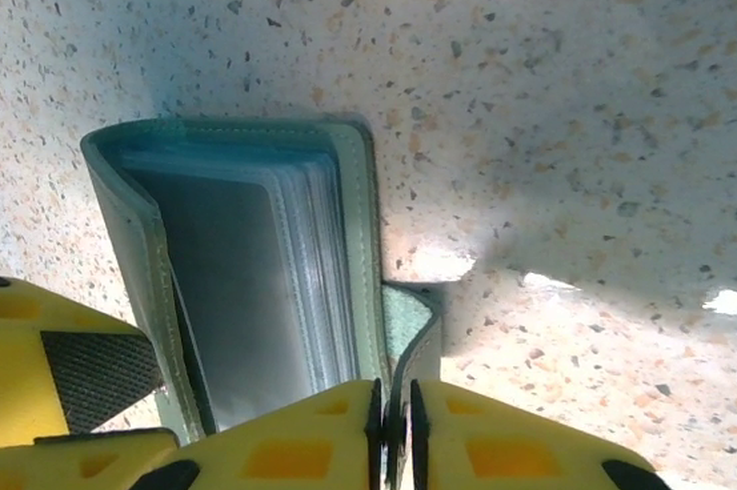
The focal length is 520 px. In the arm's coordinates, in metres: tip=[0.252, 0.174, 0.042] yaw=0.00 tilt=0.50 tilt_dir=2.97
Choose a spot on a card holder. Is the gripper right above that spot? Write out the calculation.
Card holder: pixel (201, 216)
Where the gripper would land: (433, 355)
Error right in the image ≈ -0.061 m
Error up in the image ≈ 0.019 m
Image right, in the arm's axes = (cos(yaw), sin(yaw)) = (cos(0.00), sin(0.00)) = (1.000, 0.000)
Image up, in the arm's axes = (-sin(yaw), cos(yaw)) = (0.000, 1.000)
Move = error right × image right + error up × image up = -0.061 × (1.000, 0.000) + 0.019 × (0.000, 1.000) = (-0.061, 0.019) m
New position = tip + move = (0.252, 0.174) + (-0.061, 0.019) = (0.191, 0.193) m
Length of the move = √((-0.061)² + 0.019²) = 0.064 m
Lined up (within 0.02 m)? 0.064 ≥ 0.02, so no
